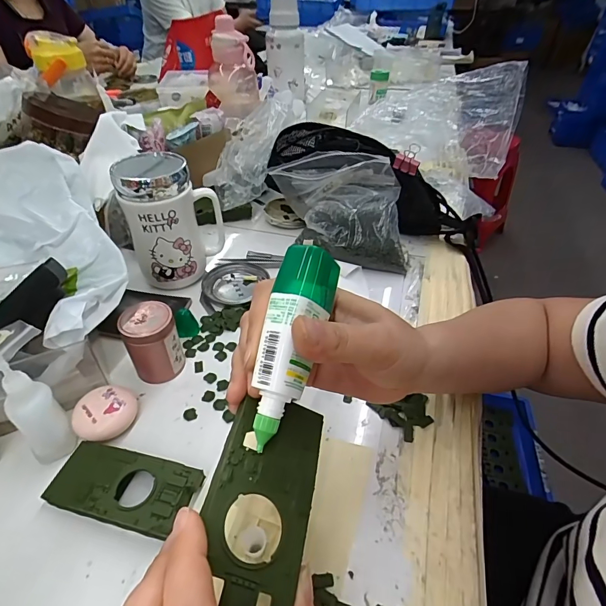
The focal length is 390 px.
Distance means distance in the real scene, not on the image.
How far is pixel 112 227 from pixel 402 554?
0.48 metres

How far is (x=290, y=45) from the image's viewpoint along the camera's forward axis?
39.25 inches

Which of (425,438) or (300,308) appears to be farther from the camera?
(425,438)

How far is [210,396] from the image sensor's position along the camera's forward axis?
34.9 centimetres

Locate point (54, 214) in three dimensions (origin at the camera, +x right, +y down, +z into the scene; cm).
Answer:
(-23.8, -8.5, 36.9)

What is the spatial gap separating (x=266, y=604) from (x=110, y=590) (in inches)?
6.08

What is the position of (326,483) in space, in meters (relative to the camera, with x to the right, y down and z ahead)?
(0.018, 0.136, 0.289)

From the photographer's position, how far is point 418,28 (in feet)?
7.15

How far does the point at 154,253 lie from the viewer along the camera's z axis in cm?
42.0

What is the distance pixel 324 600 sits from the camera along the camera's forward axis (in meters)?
0.24

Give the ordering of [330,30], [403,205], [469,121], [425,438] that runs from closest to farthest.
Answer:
[425,438], [403,205], [469,121], [330,30]

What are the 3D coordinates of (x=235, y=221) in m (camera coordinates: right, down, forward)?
(-0.101, -0.123, 0.578)

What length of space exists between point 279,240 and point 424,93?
0.39m

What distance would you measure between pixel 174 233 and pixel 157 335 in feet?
0.44

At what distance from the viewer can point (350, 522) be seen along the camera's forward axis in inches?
10.73

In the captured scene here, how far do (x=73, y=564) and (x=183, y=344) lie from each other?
195 millimetres

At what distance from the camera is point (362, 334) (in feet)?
0.64

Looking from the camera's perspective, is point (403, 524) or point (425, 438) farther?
point (425, 438)

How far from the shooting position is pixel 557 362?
33.6cm

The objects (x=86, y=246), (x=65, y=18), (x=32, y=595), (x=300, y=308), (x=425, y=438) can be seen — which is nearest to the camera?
(x=300, y=308)

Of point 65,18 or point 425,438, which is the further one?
point 65,18

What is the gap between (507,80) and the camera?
61.2 cm

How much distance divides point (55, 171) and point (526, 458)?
3.873 feet
